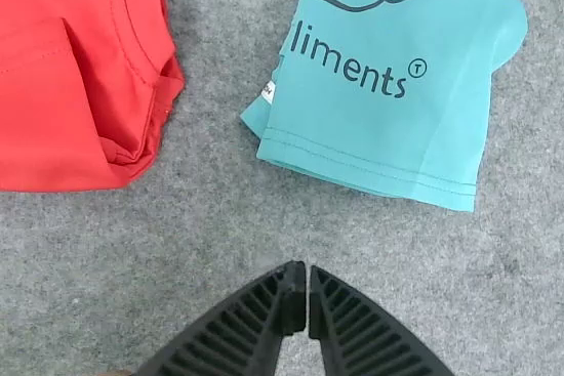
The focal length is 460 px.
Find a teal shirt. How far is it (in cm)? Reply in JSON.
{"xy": [397, 41], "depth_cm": 28.8}
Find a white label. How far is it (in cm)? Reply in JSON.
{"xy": [270, 89], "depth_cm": 26.6}
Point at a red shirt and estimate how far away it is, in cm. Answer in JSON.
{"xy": [92, 81], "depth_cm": 23.0}
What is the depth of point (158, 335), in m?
0.266
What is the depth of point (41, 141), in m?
0.215
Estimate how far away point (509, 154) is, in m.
0.344
